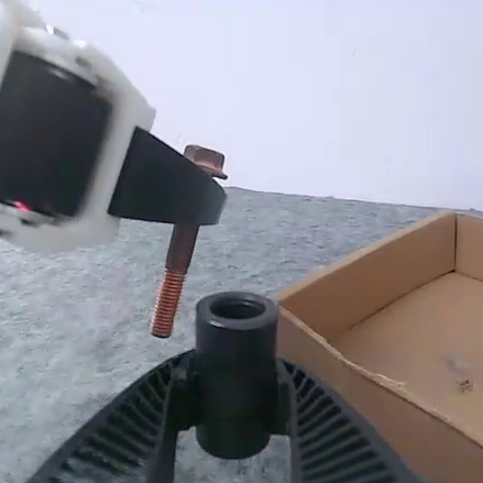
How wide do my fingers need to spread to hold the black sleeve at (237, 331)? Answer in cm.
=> Around 1.9 centimeters
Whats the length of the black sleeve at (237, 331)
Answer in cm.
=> Around 3.8 centimeters
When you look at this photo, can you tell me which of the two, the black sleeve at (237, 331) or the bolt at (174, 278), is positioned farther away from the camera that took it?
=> The bolt
